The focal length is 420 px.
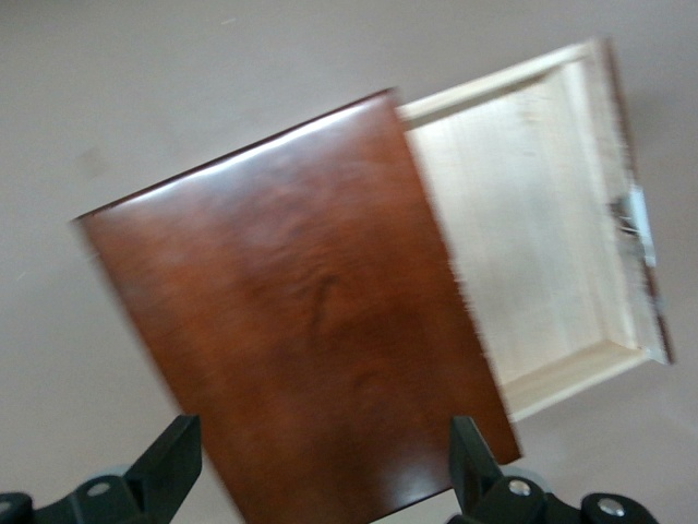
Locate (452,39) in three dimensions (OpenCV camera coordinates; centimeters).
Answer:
(12.0, -27.3, 50.6)

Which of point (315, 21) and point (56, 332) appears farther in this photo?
point (56, 332)

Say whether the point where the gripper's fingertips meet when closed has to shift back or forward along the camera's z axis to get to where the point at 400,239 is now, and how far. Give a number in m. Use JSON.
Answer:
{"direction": "forward", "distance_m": 0.170}

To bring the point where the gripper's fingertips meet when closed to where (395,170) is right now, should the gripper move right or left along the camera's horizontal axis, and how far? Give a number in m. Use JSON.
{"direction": "right", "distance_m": 0.043}

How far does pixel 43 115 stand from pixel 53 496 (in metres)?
0.499

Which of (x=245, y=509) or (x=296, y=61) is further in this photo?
(x=296, y=61)

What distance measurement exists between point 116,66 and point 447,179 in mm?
395

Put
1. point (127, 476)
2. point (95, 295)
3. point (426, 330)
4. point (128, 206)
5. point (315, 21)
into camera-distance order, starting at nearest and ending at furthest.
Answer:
point (127, 476) < point (128, 206) < point (426, 330) < point (315, 21) < point (95, 295)

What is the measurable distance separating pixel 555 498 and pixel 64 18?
61.3cm

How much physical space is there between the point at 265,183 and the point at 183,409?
0.197 m

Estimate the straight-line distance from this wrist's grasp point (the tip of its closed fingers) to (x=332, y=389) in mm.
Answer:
194

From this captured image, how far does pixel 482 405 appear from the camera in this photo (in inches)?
14.59

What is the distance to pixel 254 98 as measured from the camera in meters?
0.499

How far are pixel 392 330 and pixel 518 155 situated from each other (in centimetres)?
23.1

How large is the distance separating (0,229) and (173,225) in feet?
1.122

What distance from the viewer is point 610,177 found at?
1.302ft

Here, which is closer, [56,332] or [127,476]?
[127,476]

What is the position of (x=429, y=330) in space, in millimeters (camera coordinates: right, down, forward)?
(64, 53, 352)

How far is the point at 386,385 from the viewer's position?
0.358 m

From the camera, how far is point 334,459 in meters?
0.368

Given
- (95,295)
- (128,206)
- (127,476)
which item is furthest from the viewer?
(95,295)

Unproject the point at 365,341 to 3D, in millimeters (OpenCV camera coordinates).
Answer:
(11, 61, 348)

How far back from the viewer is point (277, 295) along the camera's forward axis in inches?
13.15

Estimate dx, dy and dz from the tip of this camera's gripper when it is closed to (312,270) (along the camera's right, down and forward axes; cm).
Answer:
(-2.1, -6.0, 16.8)

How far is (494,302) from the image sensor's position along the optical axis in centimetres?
46.2

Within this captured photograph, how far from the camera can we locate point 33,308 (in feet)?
1.718

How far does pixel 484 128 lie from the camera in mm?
419
